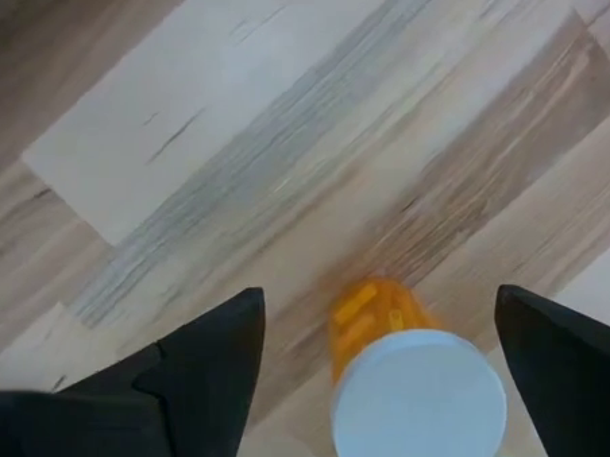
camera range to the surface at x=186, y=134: 15.2cm
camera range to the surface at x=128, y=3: 14.4cm
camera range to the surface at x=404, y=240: 16.5cm
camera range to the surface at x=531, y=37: 15.2cm
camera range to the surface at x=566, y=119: 15.8cm
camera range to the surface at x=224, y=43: 14.8cm
